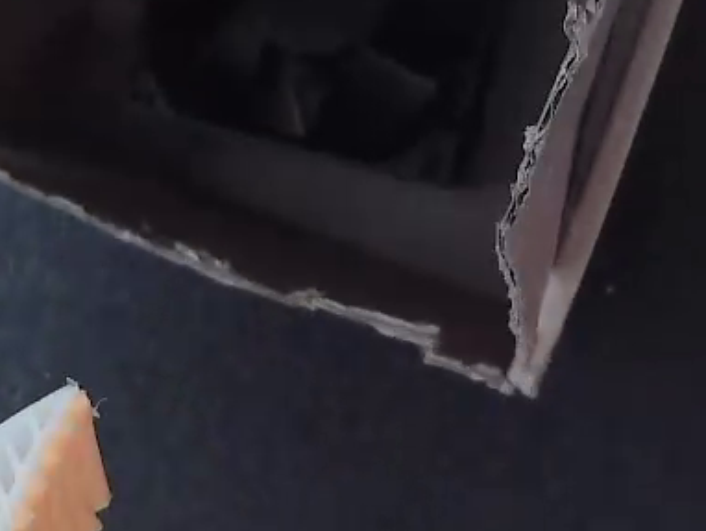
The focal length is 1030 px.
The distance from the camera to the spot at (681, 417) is 27.4 cm.
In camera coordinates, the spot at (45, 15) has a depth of 27.9 cm.
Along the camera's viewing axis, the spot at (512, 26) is 27.3 cm out.
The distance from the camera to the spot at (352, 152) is 28.2 cm.
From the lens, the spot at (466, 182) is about 28.0 cm away.
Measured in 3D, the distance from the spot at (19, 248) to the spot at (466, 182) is 14.8 cm.
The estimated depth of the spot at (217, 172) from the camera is 29.7 cm.
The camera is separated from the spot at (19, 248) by 31.8 cm.
